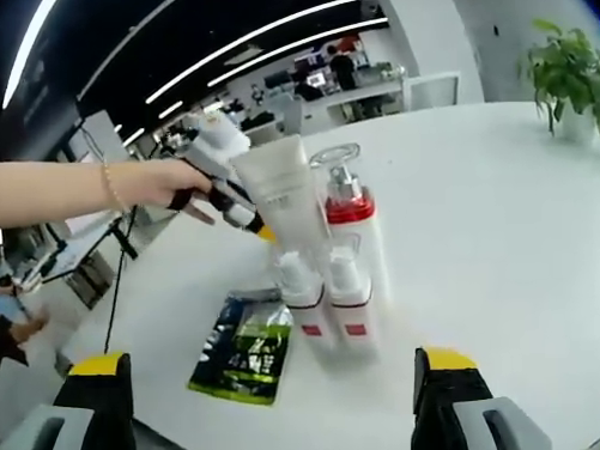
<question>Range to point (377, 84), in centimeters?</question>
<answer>Roughly 295.1cm.</answer>
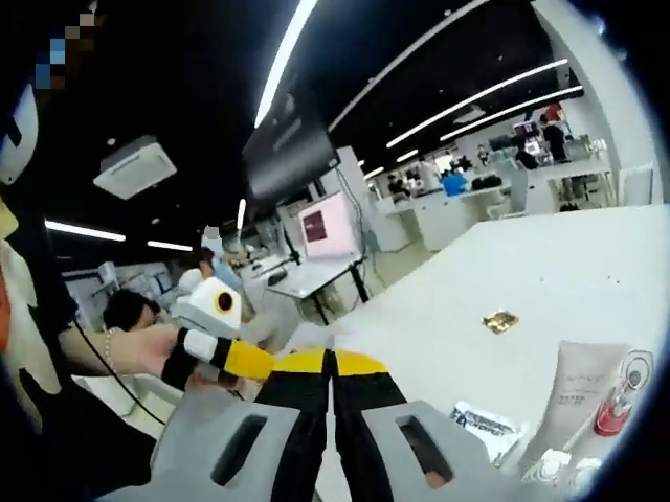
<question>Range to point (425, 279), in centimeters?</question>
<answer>Roughly 68.5cm.</answer>
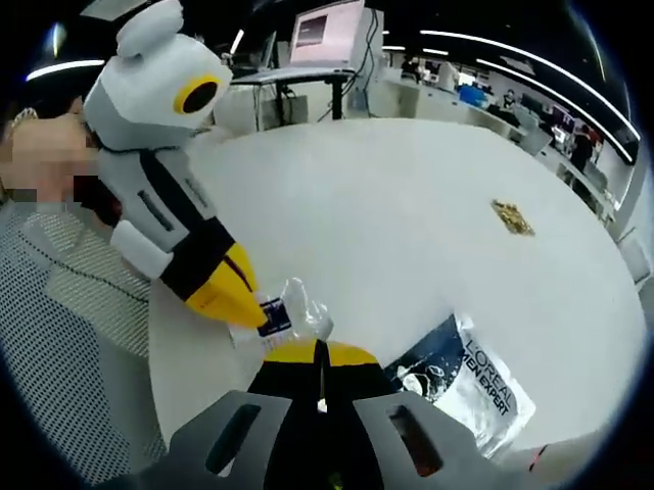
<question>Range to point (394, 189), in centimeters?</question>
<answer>Roughly 24.6cm.</answer>
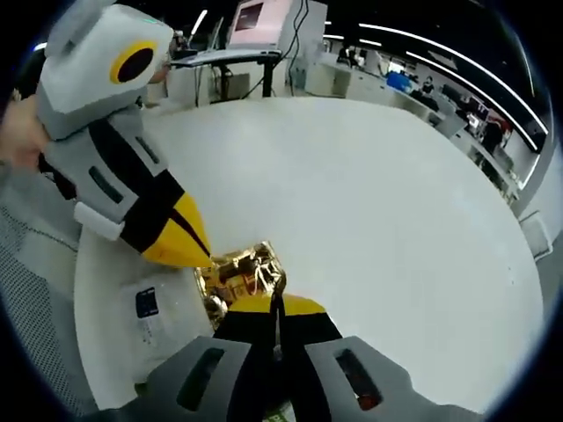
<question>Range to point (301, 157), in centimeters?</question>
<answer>Roughly 24.2cm.</answer>
